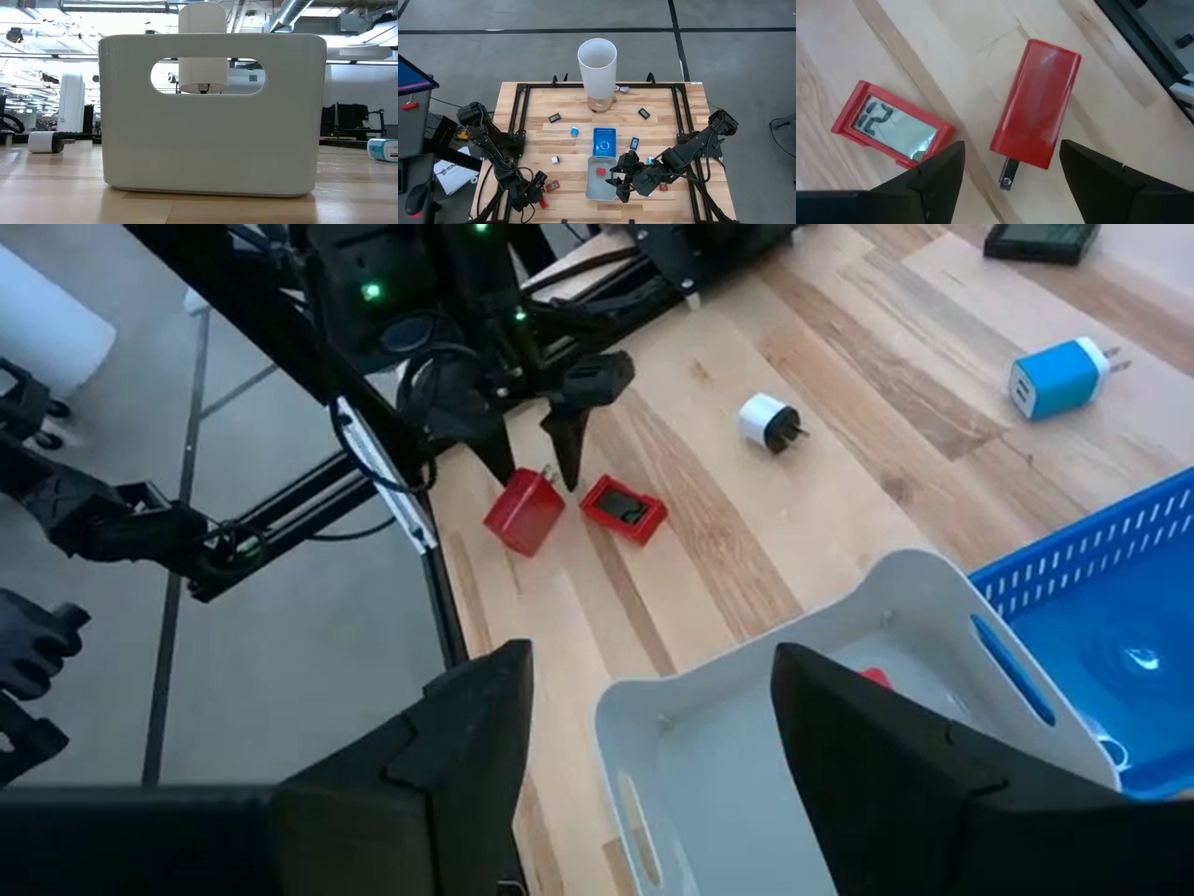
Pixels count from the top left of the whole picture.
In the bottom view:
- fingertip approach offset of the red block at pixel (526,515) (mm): 366
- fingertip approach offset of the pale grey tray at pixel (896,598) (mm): 212
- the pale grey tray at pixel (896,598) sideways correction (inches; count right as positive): +6.1
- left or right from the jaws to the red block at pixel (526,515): left
